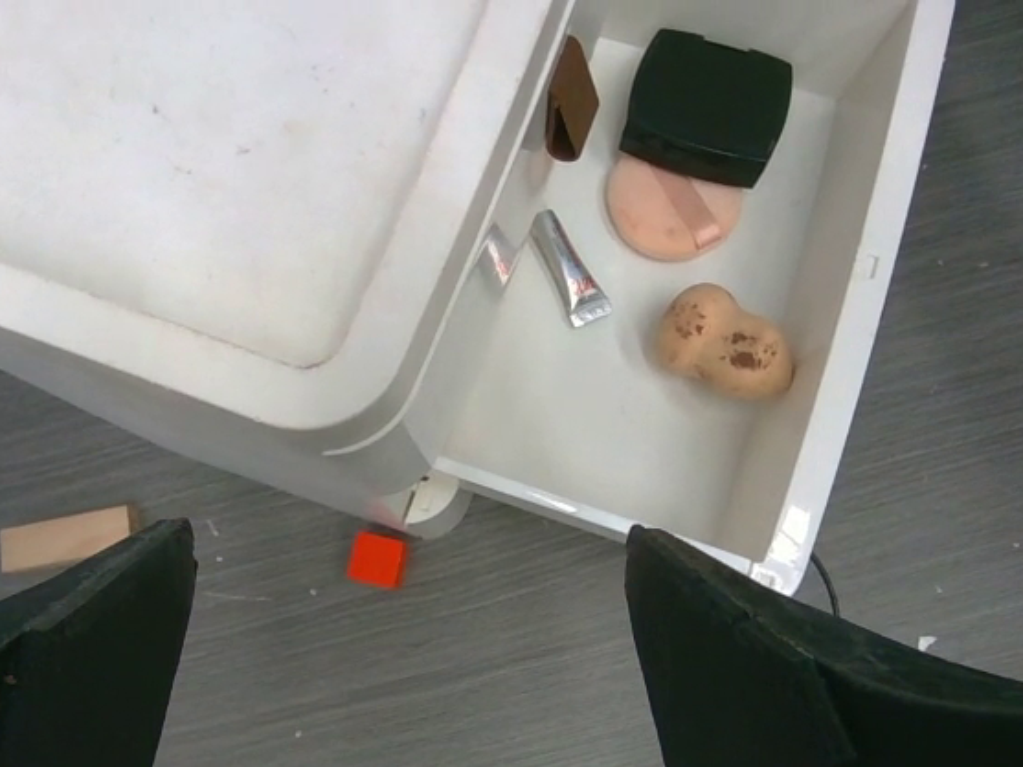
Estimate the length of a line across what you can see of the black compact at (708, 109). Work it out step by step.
Actual span ≈ 6.6 cm
Edge pixels: (632, 88), (782, 130)
Span in pixels = sqrt((782 - 632)^2 + (130 - 88)^2) = 156 px
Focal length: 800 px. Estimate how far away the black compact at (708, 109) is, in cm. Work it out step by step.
Distance = focal length * actual span / span in pixels = 800 * 6.6 / 156 = 33.8 cm
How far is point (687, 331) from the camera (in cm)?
31.3
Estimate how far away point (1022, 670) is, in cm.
37.8
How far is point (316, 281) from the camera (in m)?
0.20
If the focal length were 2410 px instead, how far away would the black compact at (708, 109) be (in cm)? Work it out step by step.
Distance = focal length * actual span / span in pixels = 2410 * 6.6 / 156 = 102.0 cm
